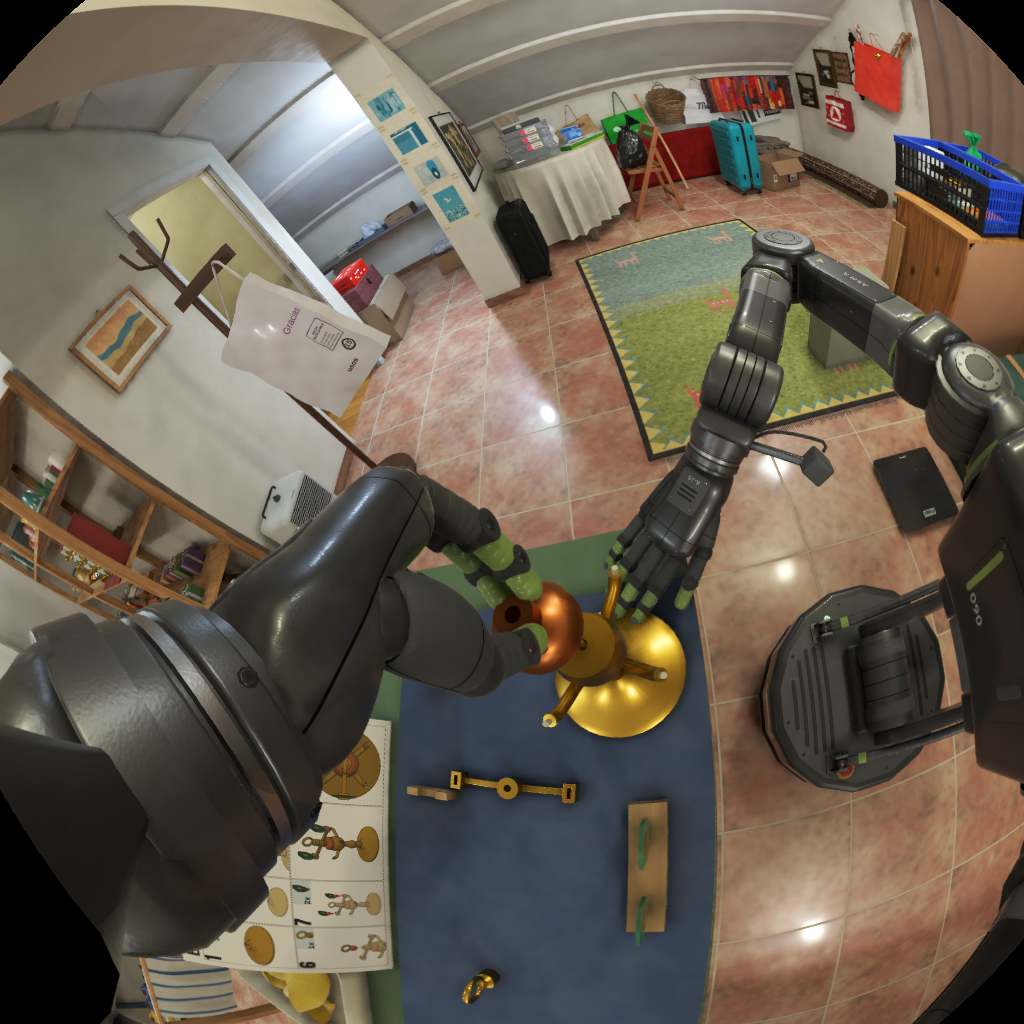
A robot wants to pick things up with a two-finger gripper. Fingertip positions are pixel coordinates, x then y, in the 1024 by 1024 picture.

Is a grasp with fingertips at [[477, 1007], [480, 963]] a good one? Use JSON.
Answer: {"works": true}

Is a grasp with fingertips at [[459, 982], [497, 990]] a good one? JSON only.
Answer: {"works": true}

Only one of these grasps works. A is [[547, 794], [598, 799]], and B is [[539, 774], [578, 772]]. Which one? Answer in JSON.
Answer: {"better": "A", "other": "slips"}

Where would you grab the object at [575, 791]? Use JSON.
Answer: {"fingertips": [[557, 789], [589, 792]]}

